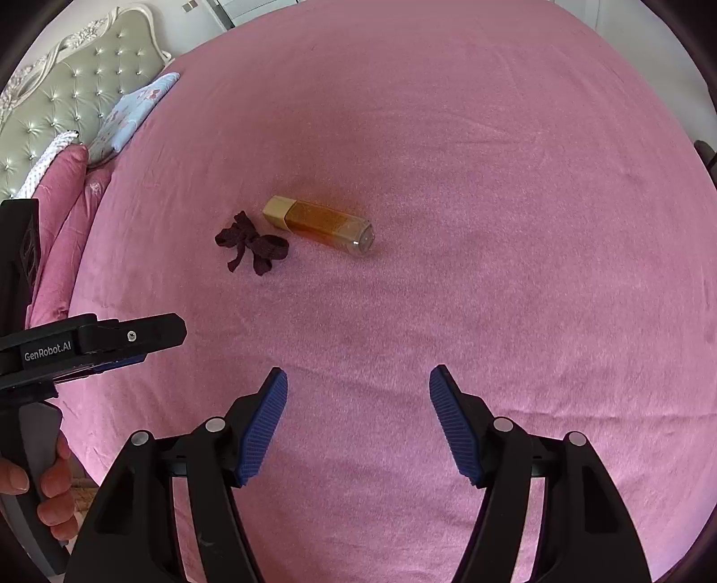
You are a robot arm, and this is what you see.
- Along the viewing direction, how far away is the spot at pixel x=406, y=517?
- Somewhere near 17.7 cm.
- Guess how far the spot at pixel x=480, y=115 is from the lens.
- I'd say 25.7 cm.
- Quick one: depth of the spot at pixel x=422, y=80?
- Its depth is about 29.6 cm.
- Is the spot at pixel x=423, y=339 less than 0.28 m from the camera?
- yes
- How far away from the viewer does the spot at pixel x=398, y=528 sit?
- It's roughly 17.5 cm from the lens.
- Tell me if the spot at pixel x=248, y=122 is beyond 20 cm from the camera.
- yes
